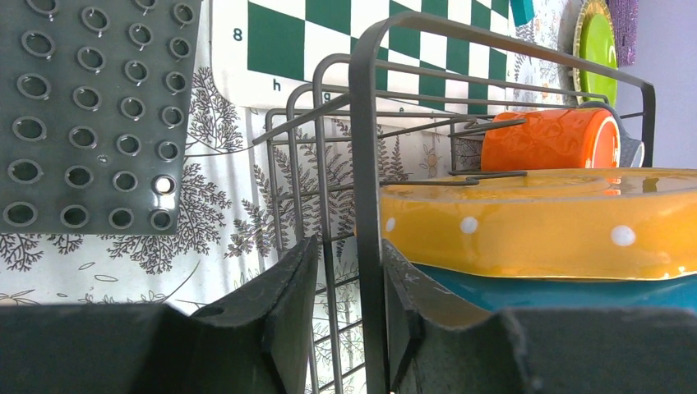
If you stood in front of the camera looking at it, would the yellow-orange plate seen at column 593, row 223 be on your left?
yes
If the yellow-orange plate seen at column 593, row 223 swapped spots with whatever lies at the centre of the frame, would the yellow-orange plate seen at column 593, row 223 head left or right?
left
